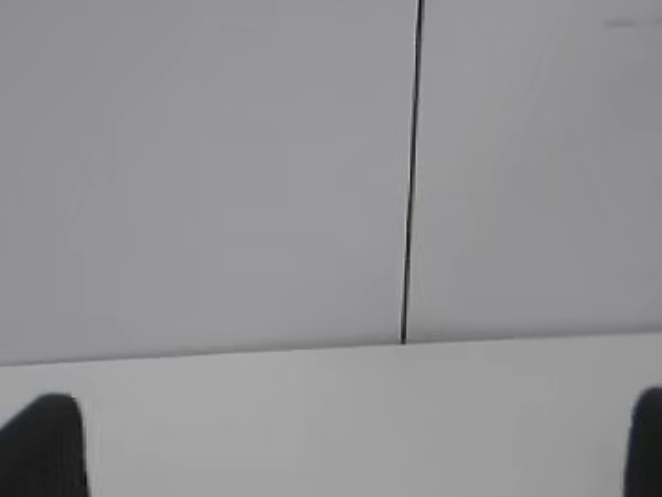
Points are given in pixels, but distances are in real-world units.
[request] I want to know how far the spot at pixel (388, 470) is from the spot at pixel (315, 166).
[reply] 21.0 cm
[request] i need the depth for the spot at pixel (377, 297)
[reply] 68.9 cm
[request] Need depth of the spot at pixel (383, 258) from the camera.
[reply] 67.4 cm
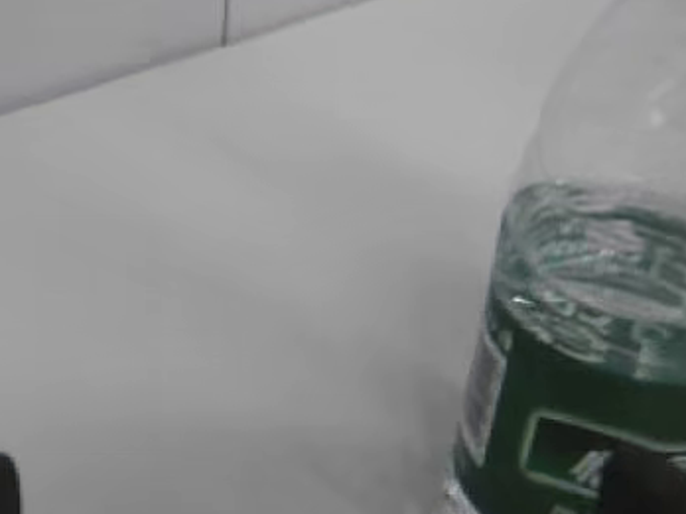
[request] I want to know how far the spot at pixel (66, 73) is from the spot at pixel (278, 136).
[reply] 12.0 cm
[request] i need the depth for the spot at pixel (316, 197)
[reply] 40.1 cm
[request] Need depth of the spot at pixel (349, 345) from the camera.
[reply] 32.2 cm
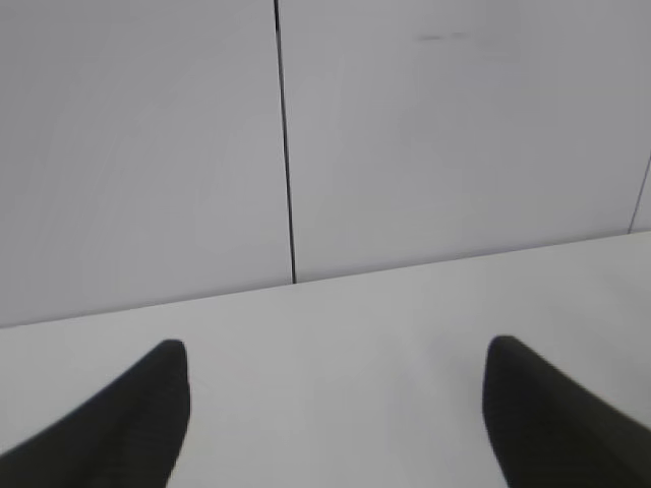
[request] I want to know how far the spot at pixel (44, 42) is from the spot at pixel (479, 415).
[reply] 44.2 cm
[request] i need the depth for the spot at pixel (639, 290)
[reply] 48.3 cm
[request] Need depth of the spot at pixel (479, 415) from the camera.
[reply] 36.4 cm
